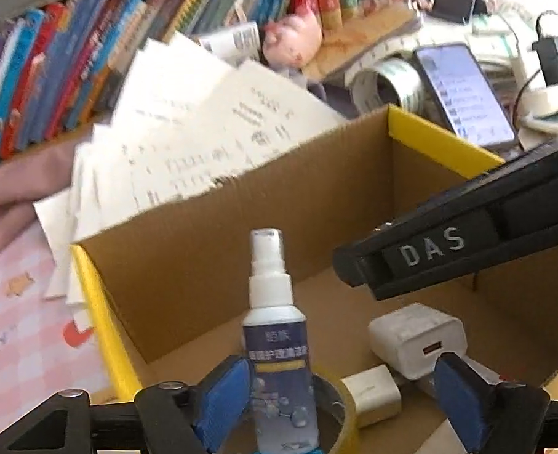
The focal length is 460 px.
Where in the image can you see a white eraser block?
(434, 453)

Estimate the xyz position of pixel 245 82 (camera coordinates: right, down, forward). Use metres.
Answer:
(-0.048, -0.191, 0.591)

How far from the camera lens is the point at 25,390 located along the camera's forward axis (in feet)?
1.049

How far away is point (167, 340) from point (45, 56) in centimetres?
47.6

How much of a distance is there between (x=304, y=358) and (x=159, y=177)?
1.107 feet

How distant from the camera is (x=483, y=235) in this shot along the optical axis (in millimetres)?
103

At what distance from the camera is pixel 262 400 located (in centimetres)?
21.9

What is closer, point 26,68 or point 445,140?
point 445,140

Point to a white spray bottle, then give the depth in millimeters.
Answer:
[275, 321], 226 millimeters

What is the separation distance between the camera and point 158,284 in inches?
11.57

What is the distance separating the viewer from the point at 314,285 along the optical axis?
35.6 cm

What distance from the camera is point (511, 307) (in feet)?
0.934

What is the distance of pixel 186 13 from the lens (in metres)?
0.606

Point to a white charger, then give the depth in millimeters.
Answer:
[416, 339], 246 millimeters

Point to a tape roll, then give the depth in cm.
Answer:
(342, 438), 20.8 cm

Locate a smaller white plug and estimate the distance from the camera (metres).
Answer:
[373,395], 0.243 metres

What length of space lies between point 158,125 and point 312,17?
0.900ft

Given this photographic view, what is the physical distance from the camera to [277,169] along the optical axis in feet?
0.986

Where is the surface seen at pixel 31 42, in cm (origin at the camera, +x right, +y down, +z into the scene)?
(-35.8, -25.9, 54.4)

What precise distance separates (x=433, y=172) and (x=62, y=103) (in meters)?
0.546

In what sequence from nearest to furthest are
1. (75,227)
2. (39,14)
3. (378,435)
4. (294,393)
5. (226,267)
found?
(294,393)
(378,435)
(226,267)
(75,227)
(39,14)

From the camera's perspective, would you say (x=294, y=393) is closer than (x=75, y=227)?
Yes
